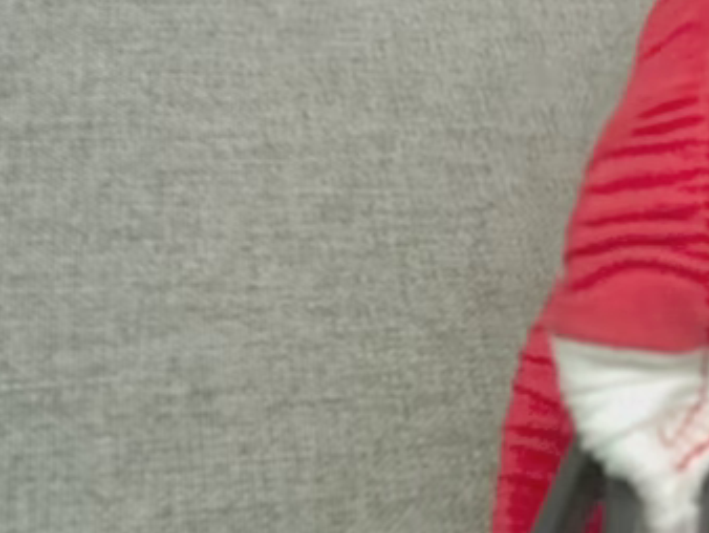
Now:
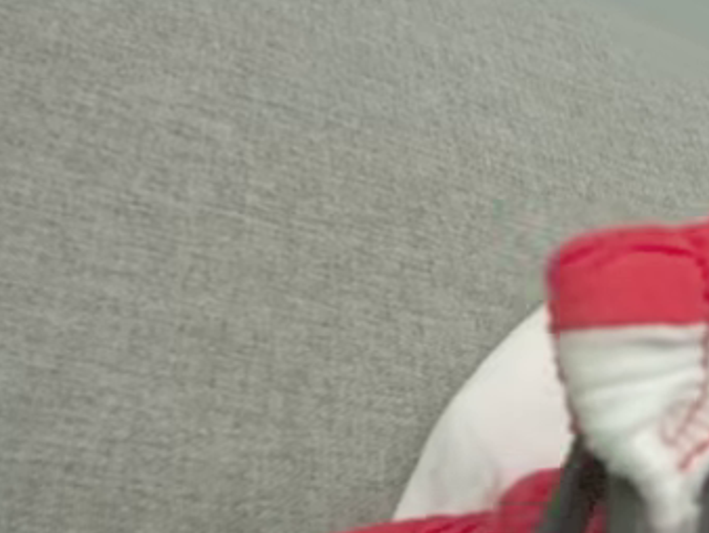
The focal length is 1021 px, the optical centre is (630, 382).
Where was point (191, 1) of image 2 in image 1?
out of view
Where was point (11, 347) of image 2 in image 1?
out of view
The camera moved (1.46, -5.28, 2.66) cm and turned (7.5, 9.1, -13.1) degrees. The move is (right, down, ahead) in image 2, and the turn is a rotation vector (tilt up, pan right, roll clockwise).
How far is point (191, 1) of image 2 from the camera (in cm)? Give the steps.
Same point in image 1: out of view, so can't triangulate
Estimated depth ≈ 20.7 cm
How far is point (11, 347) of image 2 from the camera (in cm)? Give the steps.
Same point in image 1: out of view, so can't triangulate
Estimated depth ≈ 13.9 cm
